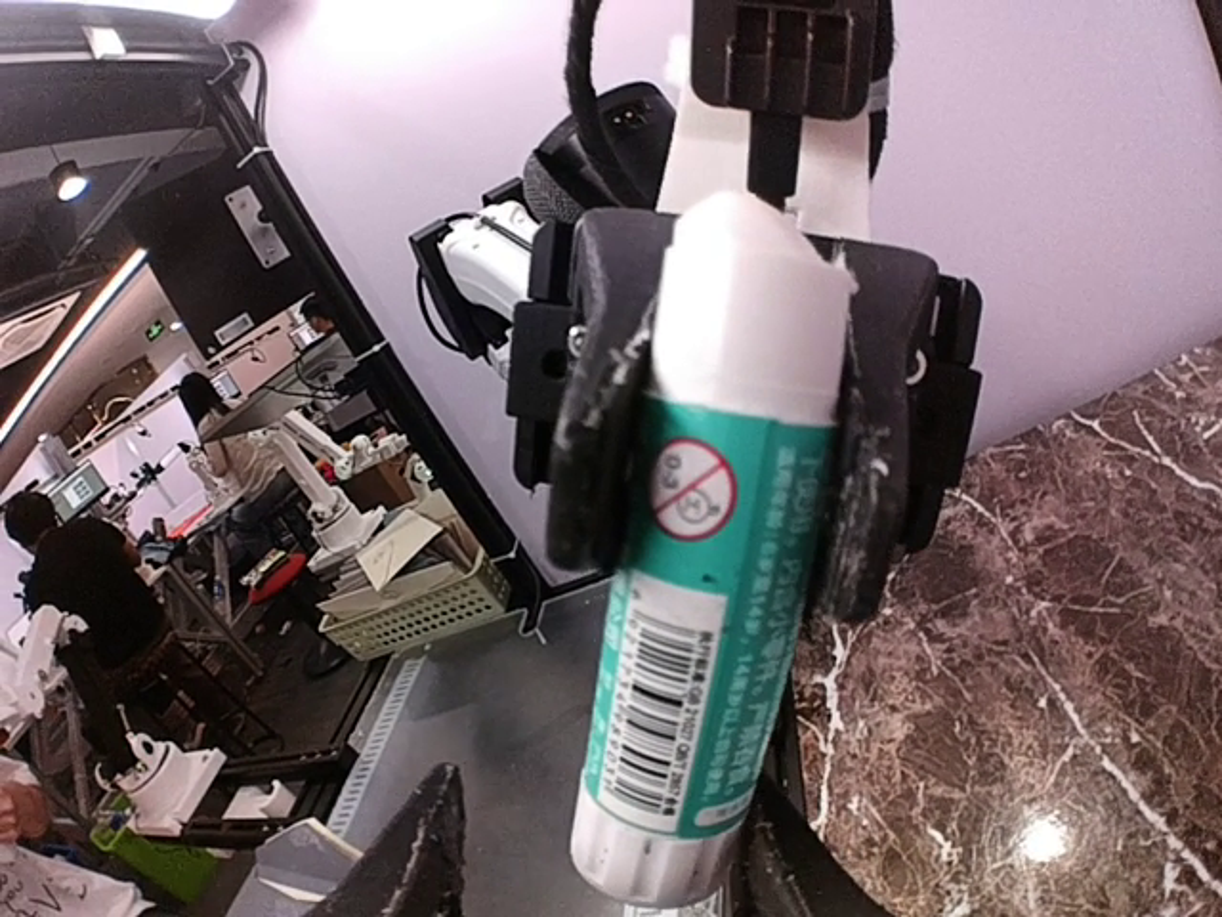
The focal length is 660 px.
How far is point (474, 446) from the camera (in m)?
0.718
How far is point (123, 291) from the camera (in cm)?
381.1
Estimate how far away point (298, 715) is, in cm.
240.9
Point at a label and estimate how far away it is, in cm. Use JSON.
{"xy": [722, 530], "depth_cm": 6.3}
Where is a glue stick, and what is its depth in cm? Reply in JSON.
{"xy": [732, 453], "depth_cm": 6.2}
